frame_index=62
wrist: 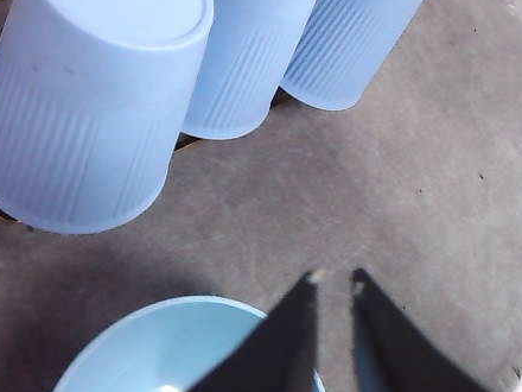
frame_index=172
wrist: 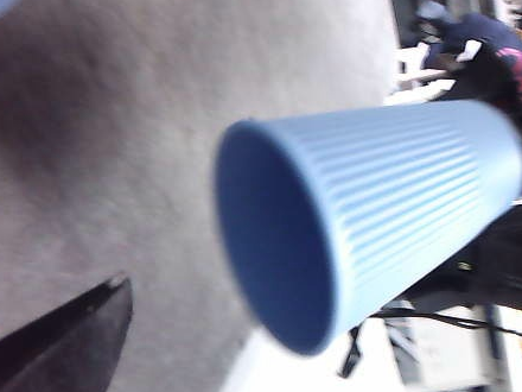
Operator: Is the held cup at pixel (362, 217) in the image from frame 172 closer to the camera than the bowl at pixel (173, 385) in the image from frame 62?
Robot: yes
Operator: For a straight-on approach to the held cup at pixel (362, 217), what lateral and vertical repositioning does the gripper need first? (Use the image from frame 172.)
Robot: right by 0.006 m, then up by 0.007 m
